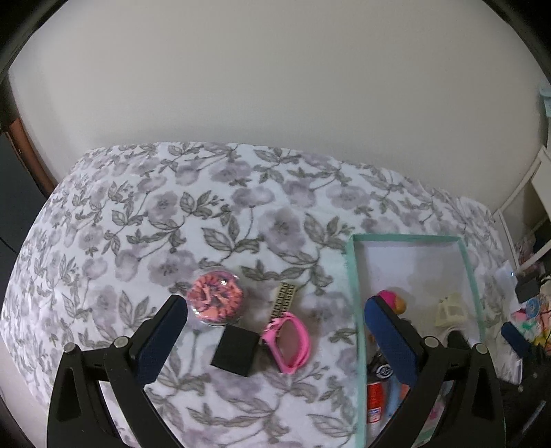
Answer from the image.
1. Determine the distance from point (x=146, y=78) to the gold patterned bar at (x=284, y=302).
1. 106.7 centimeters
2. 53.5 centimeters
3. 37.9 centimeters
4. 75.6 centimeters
2.
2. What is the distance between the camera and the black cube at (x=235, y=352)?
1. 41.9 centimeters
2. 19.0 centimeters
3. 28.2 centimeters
2.
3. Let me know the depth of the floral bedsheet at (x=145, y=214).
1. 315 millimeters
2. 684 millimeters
1.
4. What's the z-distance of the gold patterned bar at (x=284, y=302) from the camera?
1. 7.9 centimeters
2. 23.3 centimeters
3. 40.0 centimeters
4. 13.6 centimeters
2.
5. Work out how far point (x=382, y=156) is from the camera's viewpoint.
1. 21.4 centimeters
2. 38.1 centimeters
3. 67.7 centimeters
2.
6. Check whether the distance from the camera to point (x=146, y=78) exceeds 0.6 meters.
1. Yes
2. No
2.
